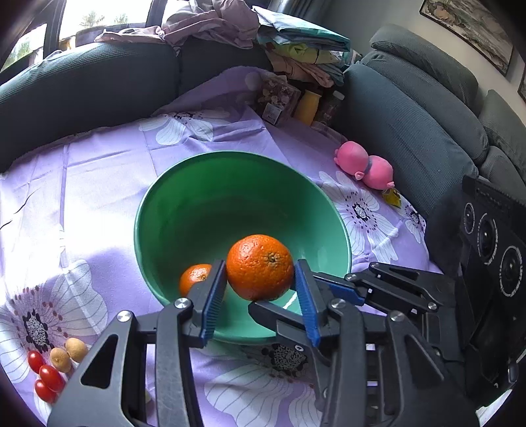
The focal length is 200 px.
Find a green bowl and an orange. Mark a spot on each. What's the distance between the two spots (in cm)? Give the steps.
Green bowl: pixel (214, 199), depth ≈ 25.1 cm
Orange: pixel (260, 267), depth ≈ 10.3 cm
Offset in the image plane ≈ 7.7 cm
Depth offset = 25.1 − 10.3 = 14.8 cm
Straight-line distance = √(offset in the image plane² + depth offset²) = √(7.7² + 14.8²) = 16.7 cm
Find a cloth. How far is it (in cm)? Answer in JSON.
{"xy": [105, 169], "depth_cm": 24.3}
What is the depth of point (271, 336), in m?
0.118
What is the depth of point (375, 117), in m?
0.544
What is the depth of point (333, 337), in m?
0.063
